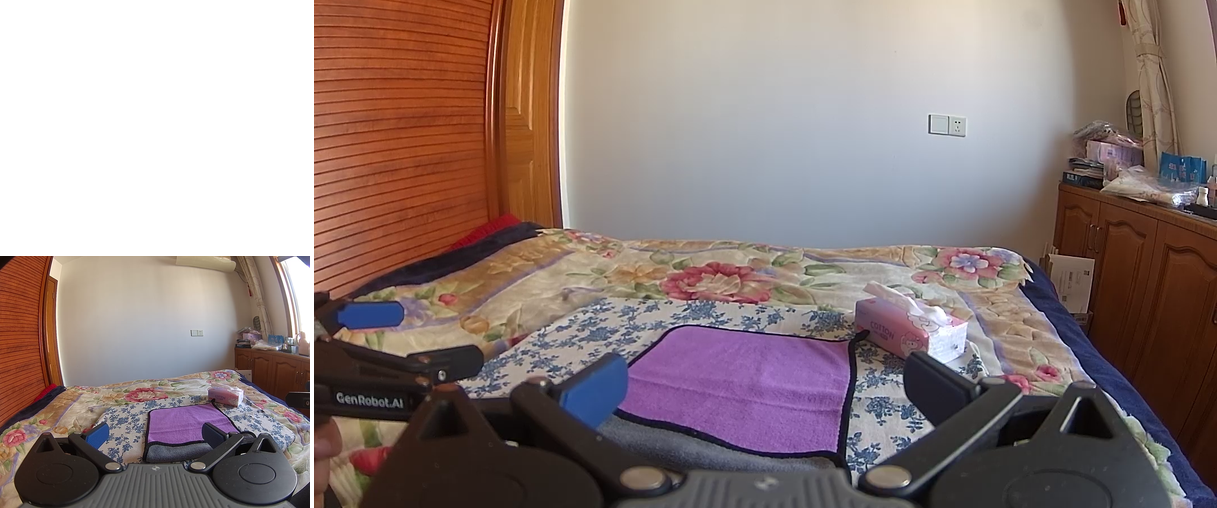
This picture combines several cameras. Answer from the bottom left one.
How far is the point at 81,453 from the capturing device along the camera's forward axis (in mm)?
71

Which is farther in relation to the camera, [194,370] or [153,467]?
[194,370]

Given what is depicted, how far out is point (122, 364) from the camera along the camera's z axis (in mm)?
1835

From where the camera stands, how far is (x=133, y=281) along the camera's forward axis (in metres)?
1.518

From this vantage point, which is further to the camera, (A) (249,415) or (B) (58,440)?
(A) (249,415)

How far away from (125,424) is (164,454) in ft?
0.786

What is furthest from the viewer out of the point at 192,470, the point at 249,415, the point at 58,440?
the point at 249,415

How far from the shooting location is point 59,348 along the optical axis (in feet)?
5.480

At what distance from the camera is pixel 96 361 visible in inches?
70.86

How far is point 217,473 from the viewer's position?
0.053 meters

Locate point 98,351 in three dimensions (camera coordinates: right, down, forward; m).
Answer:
(-0.769, -0.518, 1.764)

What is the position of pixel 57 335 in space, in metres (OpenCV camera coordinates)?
(-1.420, -0.776, 1.586)

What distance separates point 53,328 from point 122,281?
45.18 inches

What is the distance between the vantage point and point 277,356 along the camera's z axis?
102.8 cm

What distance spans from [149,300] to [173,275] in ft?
1.791

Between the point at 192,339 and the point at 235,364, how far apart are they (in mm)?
760

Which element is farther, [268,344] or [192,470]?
[268,344]

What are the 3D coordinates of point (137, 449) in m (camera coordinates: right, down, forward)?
(-0.052, 0.162, 0.373)

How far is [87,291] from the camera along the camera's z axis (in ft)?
4.889

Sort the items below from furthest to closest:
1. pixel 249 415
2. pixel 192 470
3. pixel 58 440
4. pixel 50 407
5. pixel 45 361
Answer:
pixel 45 361
pixel 50 407
pixel 249 415
pixel 58 440
pixel 192 470

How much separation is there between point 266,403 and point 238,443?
718 mm

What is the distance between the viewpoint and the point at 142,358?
1831 mm

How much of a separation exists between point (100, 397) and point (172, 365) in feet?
3.945
